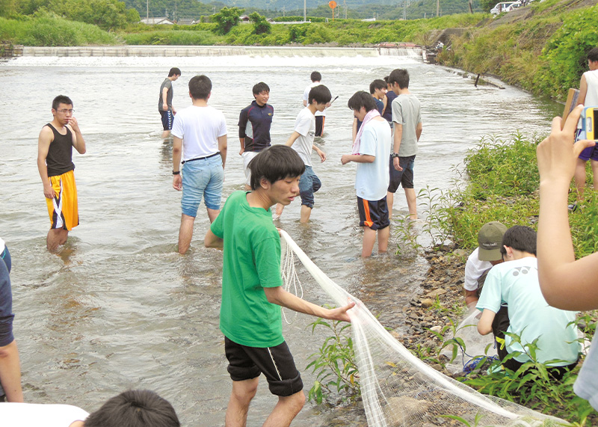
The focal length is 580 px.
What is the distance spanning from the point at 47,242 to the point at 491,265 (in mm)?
5145

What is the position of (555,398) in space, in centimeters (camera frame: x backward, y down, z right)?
(-300, 95, 132)

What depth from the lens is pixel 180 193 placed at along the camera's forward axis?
32.4ft

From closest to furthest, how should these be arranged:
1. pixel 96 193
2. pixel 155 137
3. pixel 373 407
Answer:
pixel 373 407 → pixel 96 193 → pixel 155 137

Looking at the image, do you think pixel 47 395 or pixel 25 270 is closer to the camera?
pixel 47 395

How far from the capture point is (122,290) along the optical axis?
19.7ft

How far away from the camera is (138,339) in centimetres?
498

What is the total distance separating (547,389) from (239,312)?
5.54 feet

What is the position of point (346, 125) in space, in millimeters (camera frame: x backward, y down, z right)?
(-16406, -2485, 1337)

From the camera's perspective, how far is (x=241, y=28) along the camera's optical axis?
226 feet

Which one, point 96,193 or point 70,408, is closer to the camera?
point 70,408

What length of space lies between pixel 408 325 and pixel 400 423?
220cm

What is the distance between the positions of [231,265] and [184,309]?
8.81ft

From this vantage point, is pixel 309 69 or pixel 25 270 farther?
pixel 309 69

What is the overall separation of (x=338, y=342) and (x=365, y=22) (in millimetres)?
75428

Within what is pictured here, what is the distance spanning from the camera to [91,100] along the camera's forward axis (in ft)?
70.7

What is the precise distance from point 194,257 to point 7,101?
1742cm

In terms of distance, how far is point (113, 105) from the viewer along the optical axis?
20.6 meters

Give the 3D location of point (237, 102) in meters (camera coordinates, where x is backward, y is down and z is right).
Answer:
(-21.56, -4.10, -2.28)

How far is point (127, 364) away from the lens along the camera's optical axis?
4.57 metres

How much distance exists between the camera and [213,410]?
157 inches

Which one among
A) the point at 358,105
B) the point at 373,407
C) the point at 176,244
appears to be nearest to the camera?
the point at 373,407

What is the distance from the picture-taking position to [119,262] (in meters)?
6.81
